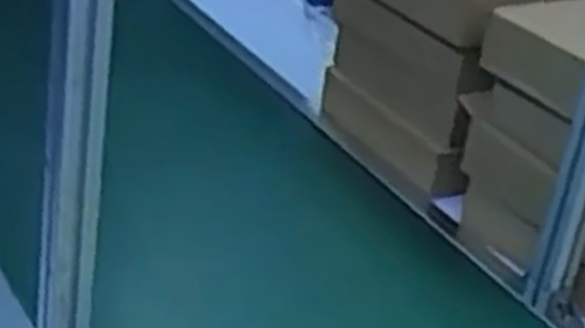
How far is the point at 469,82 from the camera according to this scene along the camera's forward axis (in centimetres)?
163.7

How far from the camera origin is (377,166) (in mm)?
1816

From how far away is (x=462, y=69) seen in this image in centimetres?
164.4

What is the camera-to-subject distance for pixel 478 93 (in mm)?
1614

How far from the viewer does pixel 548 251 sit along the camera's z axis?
1.484 m

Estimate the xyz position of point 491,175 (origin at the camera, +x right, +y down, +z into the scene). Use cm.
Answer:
(28.2, 1.6, 159.8)

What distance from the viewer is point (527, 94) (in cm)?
150.9

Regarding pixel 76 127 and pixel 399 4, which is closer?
pixel 76 127

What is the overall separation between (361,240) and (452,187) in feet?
0.721

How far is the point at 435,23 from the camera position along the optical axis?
1.690m

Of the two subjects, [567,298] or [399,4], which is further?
[399,4]

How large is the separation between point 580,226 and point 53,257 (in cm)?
69.3

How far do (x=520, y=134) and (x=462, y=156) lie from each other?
0.428ft

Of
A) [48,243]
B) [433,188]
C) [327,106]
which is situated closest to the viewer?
[48,243]

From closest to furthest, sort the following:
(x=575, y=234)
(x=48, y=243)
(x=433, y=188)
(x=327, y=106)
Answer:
(x=48, y=243), (x=575, y=234), (x=433, y=188), (x=327, y=106)

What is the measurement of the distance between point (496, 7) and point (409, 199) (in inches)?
13.78

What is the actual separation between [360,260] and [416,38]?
1.249 feet

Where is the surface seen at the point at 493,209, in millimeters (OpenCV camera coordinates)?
(285, 64, 1600)

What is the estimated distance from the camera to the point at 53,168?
1073mm

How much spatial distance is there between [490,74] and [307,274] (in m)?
0.435

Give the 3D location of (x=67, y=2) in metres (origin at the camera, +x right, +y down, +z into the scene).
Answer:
(-0.207, -0.149, 1.011)

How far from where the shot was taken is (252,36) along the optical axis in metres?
2.189

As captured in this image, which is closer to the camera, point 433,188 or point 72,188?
point 72,188
